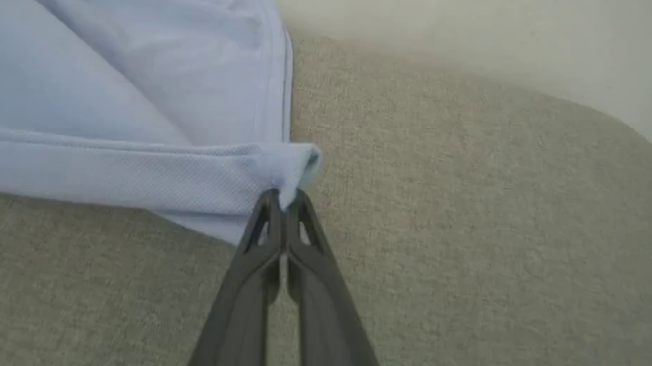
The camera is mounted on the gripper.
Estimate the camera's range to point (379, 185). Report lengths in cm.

Approximately 21.3 cm.

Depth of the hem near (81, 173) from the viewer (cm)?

I'd estimate 13.0 cm.

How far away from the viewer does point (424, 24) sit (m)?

The camera is 0.372 m from point (424, 24).

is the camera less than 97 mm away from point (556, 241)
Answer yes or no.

No.

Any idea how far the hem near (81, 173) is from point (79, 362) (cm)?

The distance is about 7.7 cm.

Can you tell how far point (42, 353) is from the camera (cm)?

Looks like 13.2 cm.

